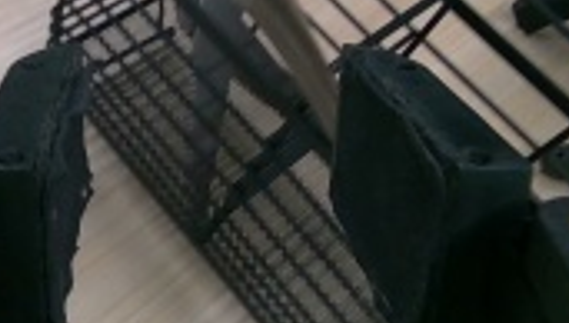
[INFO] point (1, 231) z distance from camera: 0.072 metres
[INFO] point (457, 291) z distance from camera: 0.084 metres
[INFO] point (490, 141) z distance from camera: 0.083 metres
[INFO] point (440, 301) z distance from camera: 0.084 metres
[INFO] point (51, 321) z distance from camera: 0.078 metres
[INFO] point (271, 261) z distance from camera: 0.318 metres
